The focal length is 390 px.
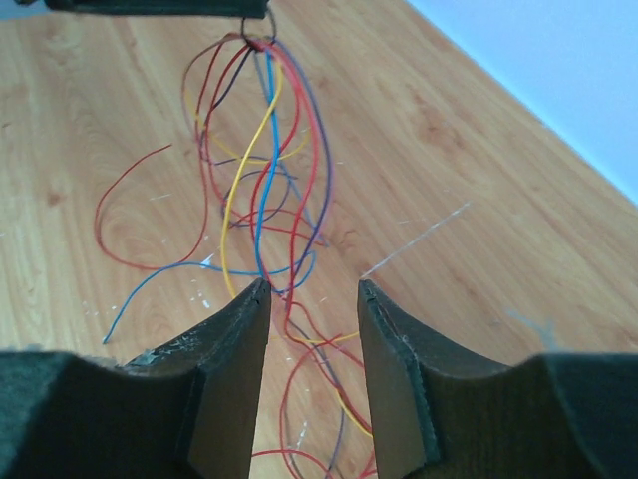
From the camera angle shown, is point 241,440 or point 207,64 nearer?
point 241,440

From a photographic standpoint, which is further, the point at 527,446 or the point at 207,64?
the point at 207,64

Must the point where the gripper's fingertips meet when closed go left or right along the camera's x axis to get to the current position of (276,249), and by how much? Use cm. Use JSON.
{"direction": "left", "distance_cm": 3.2}

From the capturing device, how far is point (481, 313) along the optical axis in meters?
0.367

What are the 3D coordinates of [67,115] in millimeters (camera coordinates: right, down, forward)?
(-293, -143, 452)

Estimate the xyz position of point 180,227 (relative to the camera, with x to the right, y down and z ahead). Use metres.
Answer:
(-0.135, -0.010, 0.387)

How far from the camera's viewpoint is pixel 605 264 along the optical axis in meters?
0.410

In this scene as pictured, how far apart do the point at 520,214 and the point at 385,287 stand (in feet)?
0.632

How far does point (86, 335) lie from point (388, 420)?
1.027 ft

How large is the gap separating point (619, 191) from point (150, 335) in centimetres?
55.3

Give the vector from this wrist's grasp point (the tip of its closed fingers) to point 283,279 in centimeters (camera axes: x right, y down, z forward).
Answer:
(-2.4, 2.1, 21.8)

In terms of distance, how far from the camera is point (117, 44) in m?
0.531

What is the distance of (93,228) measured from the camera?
14.83 inches

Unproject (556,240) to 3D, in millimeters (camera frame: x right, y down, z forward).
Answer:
(264, 4, 421)

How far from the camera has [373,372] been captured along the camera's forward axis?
0.113m

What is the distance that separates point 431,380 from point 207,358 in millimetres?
41

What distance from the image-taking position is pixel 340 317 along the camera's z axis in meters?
0.352

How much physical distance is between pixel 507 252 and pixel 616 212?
6.48 inches

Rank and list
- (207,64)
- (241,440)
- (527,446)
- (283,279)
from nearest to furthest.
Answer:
(527,446), (241,440), (283,279), (207,64)

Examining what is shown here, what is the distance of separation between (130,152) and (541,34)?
1.786ft

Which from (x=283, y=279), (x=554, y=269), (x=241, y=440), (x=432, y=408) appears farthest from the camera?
(x=554, y=269)

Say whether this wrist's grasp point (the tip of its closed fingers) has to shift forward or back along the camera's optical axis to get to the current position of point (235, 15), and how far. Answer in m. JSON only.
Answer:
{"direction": "forward", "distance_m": 0.024}

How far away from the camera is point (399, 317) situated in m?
0.105

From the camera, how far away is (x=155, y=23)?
565 millimetres

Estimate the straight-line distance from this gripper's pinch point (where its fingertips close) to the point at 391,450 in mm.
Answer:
70

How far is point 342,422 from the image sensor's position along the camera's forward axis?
306 mm
